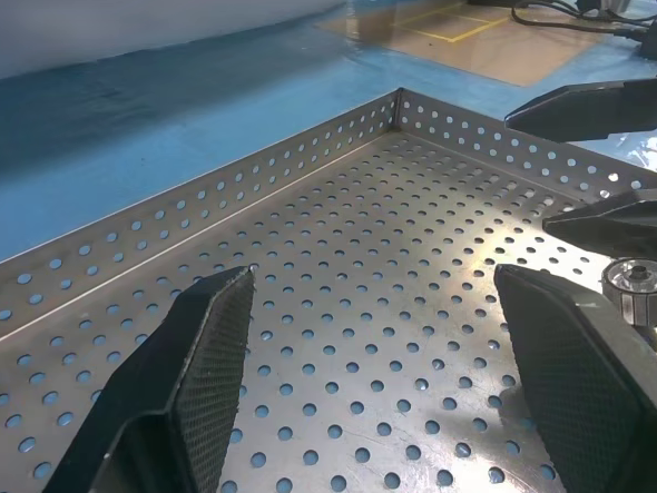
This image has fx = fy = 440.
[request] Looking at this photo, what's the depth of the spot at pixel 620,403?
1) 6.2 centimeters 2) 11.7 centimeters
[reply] 1
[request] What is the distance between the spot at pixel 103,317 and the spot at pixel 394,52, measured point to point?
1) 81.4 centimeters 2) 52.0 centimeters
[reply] 2
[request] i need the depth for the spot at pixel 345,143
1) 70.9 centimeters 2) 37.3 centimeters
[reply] 2
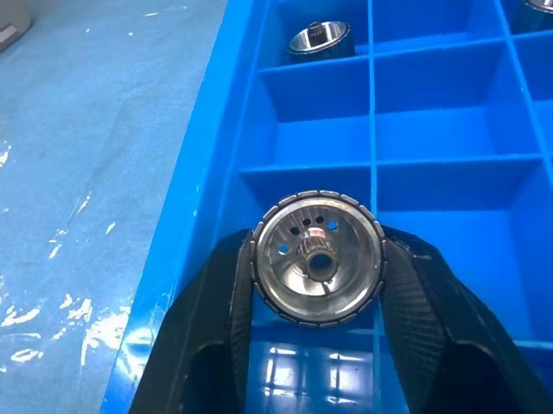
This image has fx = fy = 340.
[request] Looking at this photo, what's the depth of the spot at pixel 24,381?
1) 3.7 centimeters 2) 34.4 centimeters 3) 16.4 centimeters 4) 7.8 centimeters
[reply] 3
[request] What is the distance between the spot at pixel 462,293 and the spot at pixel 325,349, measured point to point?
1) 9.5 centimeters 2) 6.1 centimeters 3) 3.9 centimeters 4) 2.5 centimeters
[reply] 2
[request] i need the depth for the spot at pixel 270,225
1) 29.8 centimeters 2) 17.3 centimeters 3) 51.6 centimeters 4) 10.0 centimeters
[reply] 4
